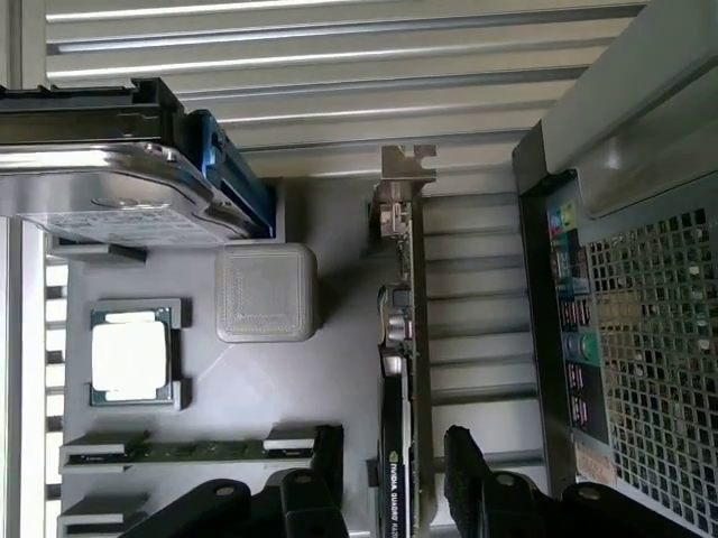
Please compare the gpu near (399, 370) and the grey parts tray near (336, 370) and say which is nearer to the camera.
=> gpu
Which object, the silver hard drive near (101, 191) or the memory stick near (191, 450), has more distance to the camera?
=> memory stick
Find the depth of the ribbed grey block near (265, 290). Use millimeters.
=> 126
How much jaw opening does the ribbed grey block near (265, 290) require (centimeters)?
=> 3.0
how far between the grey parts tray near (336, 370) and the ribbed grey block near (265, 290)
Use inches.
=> 5.8
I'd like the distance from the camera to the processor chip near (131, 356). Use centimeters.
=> 24.6
